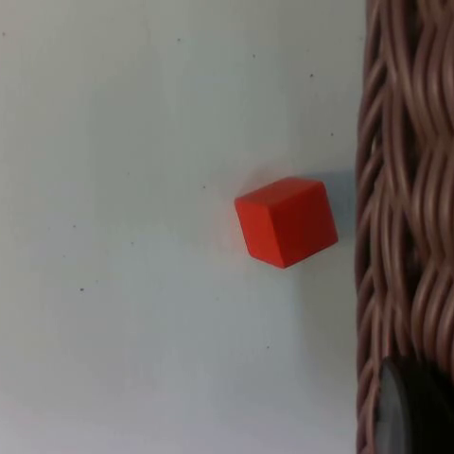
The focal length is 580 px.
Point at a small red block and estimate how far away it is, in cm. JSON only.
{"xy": [287, 224], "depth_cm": 23.7}
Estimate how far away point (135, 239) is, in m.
0.240
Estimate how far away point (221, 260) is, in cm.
25.8
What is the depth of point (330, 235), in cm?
24.7
